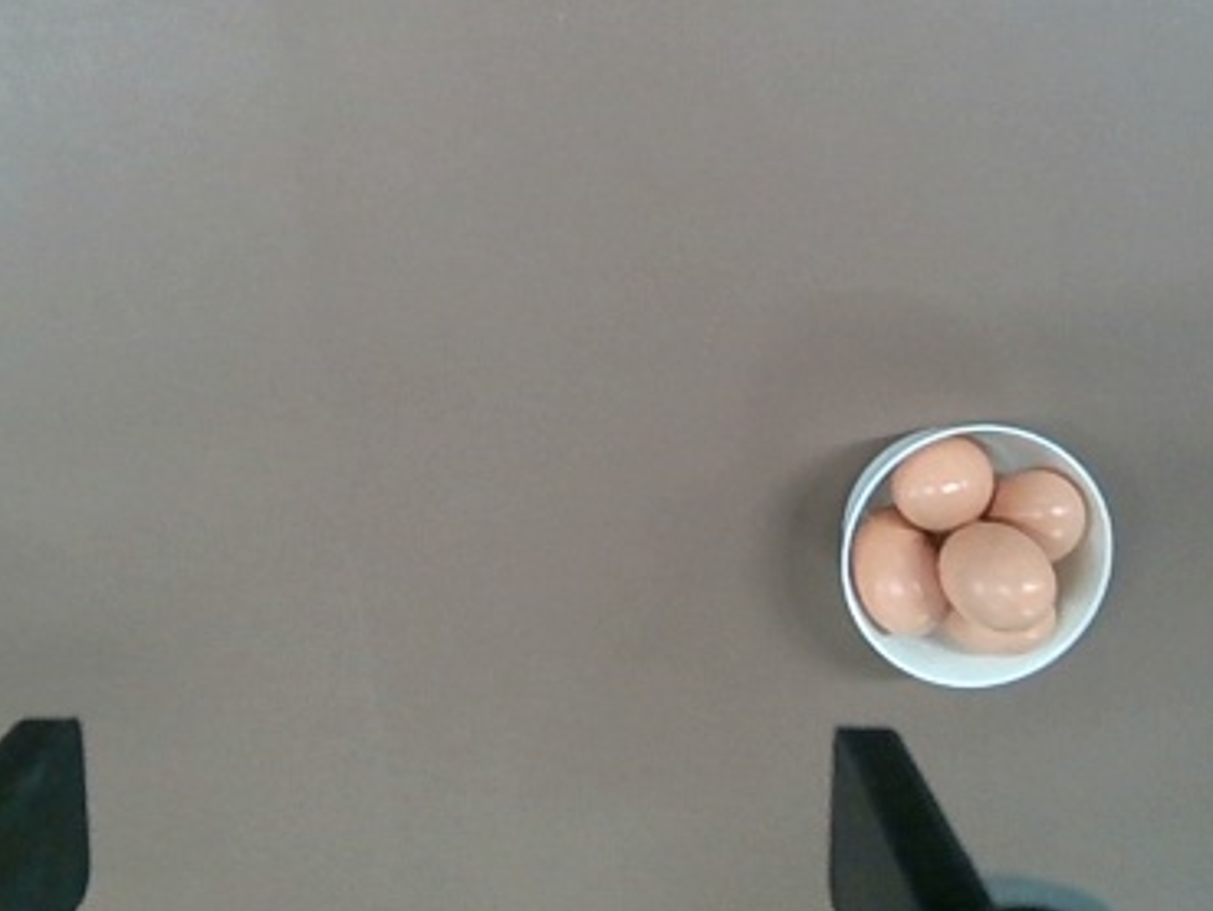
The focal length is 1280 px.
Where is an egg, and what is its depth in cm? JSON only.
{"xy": [892, 557], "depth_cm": 55.7}
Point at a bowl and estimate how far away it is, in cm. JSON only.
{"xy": [928, 656], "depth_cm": 56.3}
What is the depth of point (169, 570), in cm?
59.2
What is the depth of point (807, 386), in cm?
58.5
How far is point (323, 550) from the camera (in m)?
0.592
